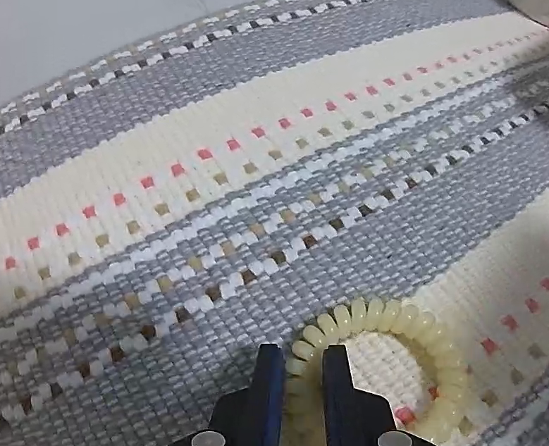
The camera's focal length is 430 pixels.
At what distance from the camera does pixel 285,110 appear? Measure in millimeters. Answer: 189 millimeters
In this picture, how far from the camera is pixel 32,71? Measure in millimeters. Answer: 189 millimeters
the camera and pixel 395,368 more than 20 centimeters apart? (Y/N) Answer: N
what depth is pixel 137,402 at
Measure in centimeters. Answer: 12.0 centimeters
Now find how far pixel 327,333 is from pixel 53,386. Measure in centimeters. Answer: 9.1 centimeters
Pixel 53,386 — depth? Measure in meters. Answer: 0.122 meters
